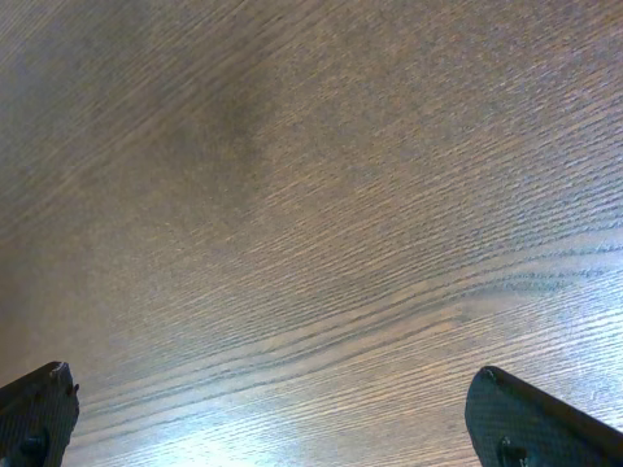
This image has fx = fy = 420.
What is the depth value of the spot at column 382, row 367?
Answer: 242 millimeters
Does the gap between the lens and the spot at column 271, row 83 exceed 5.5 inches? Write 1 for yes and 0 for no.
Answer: 1
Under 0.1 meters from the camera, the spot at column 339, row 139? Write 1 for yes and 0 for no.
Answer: 0
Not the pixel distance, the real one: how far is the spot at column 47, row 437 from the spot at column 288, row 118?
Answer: 188 millimeters
